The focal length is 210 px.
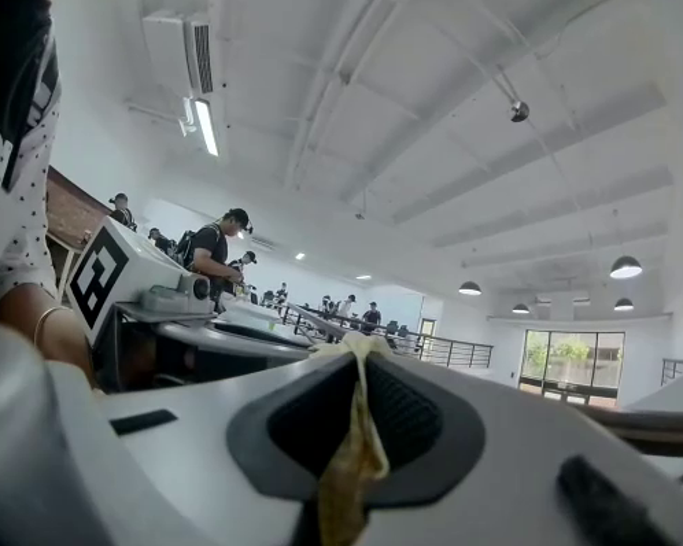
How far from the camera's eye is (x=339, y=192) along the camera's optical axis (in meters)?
4.650

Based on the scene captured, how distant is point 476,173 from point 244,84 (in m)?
3.971

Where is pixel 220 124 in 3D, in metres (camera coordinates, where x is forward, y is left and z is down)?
(2.818, 2.173, -2.497)

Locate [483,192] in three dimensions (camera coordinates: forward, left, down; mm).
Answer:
(3206, -2687, -1497)

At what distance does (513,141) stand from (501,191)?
1149mm

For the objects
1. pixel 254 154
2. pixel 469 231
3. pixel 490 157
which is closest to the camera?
pixel 490 157

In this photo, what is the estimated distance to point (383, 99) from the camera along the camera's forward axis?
2.063 metres

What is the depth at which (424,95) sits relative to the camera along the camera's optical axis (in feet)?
6.225

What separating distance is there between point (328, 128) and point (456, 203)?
296.3 cm

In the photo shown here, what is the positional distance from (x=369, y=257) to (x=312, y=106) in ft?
12.281

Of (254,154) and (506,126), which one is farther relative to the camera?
(254,154)

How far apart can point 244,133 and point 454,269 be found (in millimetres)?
6575

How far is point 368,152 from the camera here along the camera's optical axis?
125.78 inches

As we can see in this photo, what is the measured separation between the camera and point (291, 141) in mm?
3219

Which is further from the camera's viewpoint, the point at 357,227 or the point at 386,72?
the point at 357,227

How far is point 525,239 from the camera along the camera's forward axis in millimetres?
3729

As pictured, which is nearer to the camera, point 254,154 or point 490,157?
point 490,157

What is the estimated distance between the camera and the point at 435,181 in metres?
3.485

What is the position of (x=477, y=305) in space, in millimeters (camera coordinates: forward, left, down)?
(5957, -4446, 1146)

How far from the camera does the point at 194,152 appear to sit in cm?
377.9

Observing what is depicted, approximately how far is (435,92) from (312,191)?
347.1 cm

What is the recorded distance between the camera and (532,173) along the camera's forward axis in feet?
7.545

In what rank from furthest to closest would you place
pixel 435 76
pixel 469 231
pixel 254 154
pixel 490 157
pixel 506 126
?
pixel 469 231 > pixel 254 154 > pixel 490 157 > pixel 506 126 > pixel 435 76
